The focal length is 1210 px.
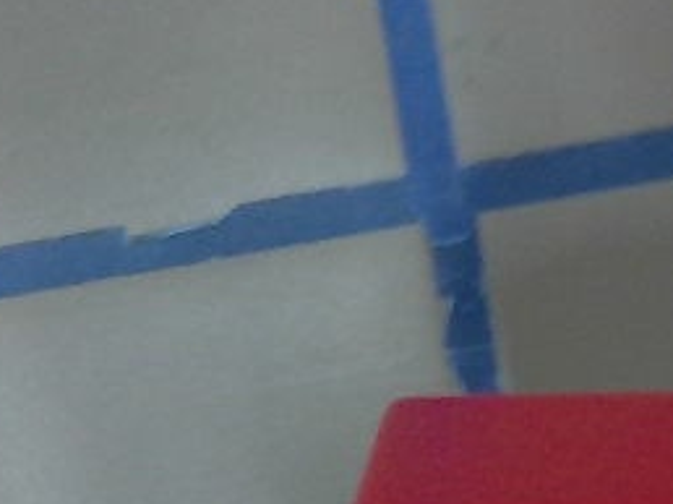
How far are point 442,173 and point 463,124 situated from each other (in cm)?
1.1

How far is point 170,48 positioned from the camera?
240mm

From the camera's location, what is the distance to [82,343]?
251 millimetres

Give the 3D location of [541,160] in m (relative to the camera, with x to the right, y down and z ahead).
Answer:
(0.040, -0.018, 0.232)

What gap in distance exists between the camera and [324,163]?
0.782 feet

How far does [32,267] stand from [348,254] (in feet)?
0.208

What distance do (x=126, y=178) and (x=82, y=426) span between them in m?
0.051

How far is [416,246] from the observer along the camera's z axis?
23.8cm

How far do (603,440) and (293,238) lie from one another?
10.1cm

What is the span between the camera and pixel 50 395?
9.99 inches

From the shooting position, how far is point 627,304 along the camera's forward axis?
0.765ft

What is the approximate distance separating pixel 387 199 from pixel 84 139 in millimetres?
61

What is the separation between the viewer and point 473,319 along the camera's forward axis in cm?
23.8

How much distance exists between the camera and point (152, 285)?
0.247 m

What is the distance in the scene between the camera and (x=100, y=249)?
24.8 cm

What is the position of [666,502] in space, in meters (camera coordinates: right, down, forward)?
(0.036, 0.028, 0.132)

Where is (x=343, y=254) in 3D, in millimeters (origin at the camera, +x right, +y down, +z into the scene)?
(1, 0, 240)

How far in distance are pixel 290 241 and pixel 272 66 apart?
0.035 meters
